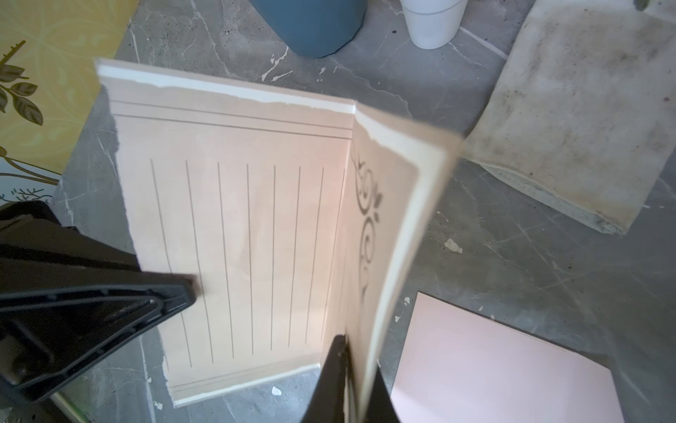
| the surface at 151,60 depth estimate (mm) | 396 |
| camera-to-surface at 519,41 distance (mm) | 223 |
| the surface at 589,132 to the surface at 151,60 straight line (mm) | 586 |
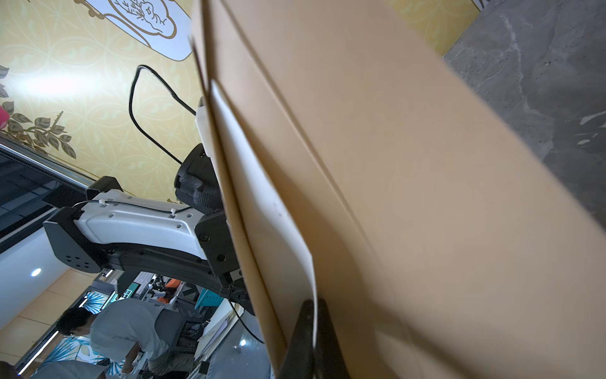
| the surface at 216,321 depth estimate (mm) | 755 |
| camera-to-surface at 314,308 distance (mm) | 83 |
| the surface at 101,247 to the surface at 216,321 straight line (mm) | 572 |
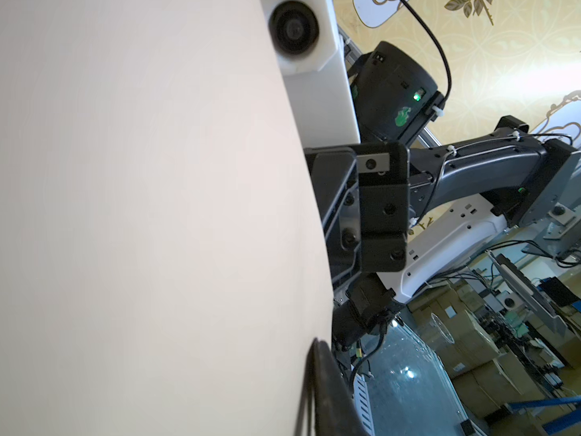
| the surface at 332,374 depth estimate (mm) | 77 |
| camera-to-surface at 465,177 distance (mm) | 270 |
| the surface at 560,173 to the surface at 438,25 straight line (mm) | 478 |
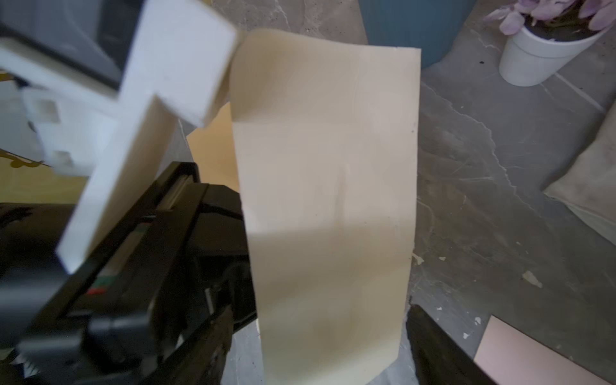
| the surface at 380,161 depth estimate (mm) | 91 |
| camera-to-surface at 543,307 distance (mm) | 187 |
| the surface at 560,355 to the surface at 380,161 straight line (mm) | 236 |
